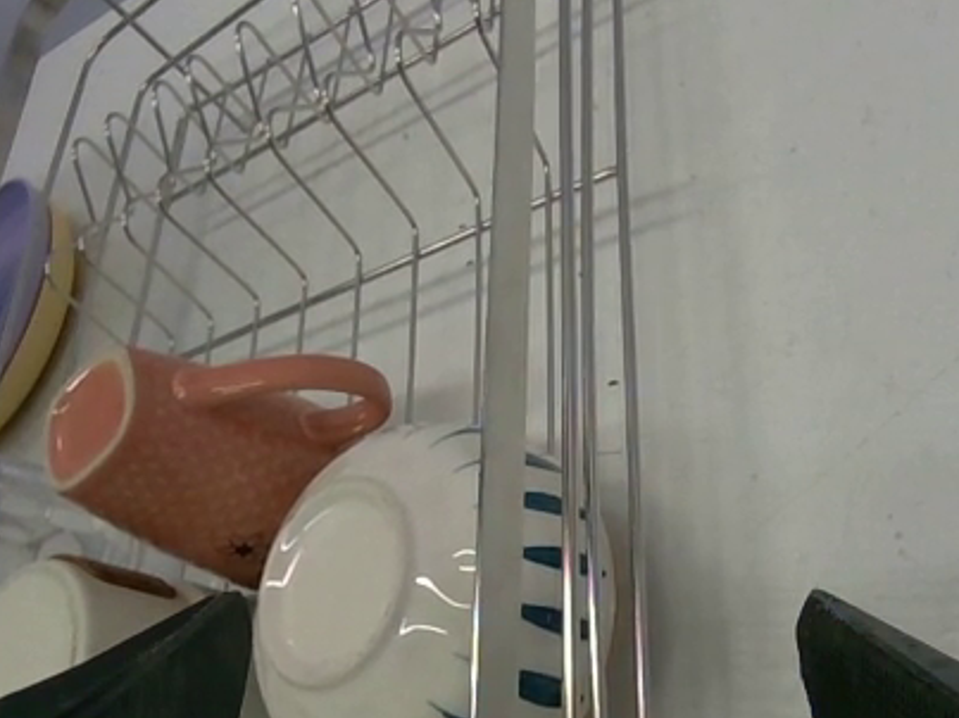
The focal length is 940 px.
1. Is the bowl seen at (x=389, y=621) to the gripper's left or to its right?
left
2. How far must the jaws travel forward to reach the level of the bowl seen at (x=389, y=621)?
3.4 centimeters
